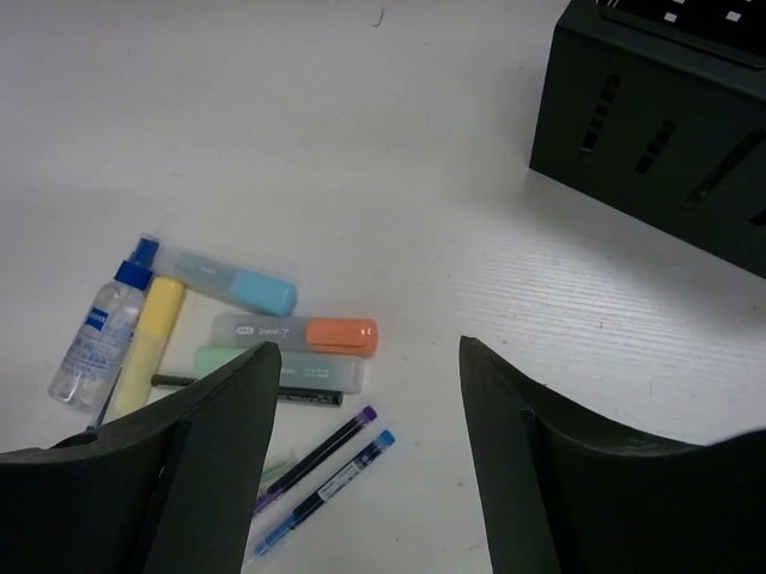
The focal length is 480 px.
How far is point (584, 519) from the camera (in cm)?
5.8
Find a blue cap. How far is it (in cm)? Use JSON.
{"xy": [134, 272], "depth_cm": 34.1}
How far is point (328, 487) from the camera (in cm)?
29.0
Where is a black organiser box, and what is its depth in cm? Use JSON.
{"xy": [652, 118], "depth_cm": 21.7}
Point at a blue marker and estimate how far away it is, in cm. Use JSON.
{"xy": [384, 441], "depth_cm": 29.2}
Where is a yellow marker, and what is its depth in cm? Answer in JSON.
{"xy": [165, 293], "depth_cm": 33.8}
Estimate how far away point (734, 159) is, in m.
0.21
